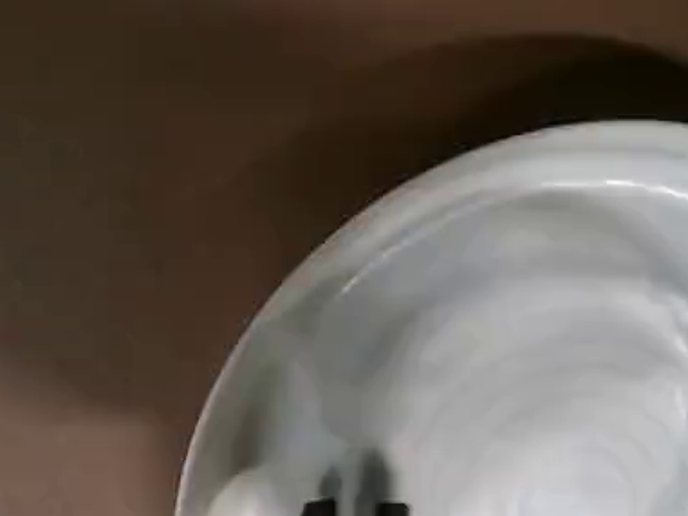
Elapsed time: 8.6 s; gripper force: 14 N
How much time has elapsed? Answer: 8.6 seconds have elapsed.
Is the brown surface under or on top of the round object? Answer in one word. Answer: Under
Looking at this photo, what's the depth of the glossy dish at [596, 415]? Tell me briefly. Answer: About 6.1 inches.
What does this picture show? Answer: It shows a close, blurry view of part of a shiny white round dish on a brown surface.
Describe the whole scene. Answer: A glossy, pale round dish fills the lower right of the view, resting on a plain brown surface with a dark shadow around its rim. At the bottom edge there are two small dark tips, with a whitish rounded shape to the left of them. The picture is blurry and the light is dim.
